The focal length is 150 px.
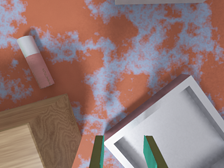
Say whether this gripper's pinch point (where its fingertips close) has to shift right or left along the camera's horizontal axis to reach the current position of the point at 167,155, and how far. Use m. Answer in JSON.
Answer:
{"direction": "right", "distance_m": 0.053}

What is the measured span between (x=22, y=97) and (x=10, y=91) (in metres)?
0.014

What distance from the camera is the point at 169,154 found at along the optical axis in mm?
168

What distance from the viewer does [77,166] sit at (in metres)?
0.171

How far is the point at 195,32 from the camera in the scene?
15.3 centimetres

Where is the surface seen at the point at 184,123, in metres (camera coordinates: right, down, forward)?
(0.080, 0.044, 0.163)

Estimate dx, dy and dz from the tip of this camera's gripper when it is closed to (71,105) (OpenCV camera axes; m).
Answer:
(-0.053, -0.027, 0.035)

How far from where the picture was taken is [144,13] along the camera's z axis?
0.487 ft

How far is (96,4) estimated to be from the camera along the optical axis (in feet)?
0.479

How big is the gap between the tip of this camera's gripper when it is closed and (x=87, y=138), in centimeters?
5.6

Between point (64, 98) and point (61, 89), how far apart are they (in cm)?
1.6

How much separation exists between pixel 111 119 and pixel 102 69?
0.184 feet

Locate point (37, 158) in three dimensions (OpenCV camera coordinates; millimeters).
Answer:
(-41, 42, 83)

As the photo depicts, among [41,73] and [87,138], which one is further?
[87,138]

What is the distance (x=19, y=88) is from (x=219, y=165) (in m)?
0.234

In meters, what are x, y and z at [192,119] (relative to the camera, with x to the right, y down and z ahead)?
(0.088, 0.039, 0.163)

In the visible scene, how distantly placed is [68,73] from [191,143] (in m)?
0.156

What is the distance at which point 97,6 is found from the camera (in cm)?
14.6

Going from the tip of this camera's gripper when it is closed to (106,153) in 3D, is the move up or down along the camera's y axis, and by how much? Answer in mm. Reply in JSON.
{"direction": "down", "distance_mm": 29}

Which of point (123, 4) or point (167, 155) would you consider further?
point (167, 155)

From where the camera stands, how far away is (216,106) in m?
0.165

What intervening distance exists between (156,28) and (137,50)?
0.029 m

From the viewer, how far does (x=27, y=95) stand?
0.157 metres

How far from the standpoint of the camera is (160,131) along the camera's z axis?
16.4cm
